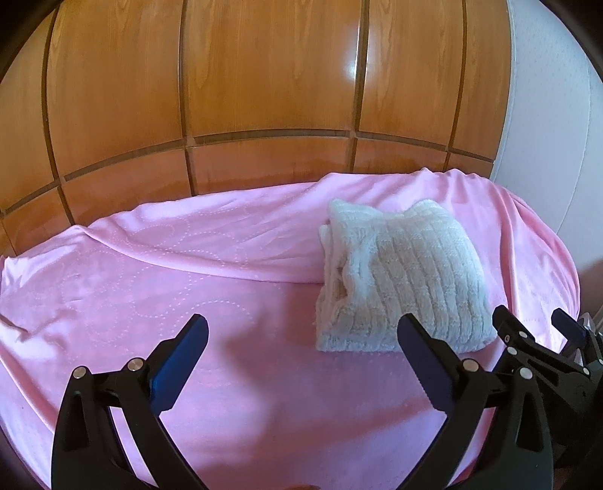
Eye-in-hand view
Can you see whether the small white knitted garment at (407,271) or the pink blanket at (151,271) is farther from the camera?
pink blanket
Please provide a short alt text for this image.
A folded white knitted item on pink fabric, viewed from a gripper-mounted camera.
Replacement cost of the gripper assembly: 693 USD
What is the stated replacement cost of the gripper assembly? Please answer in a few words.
693 USD
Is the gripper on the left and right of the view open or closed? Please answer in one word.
Open
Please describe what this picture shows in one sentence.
Black robotic gripper fingers are positioned in front of a folded white knitted item resting on pink fabric, with a curved wooden panel behind it.
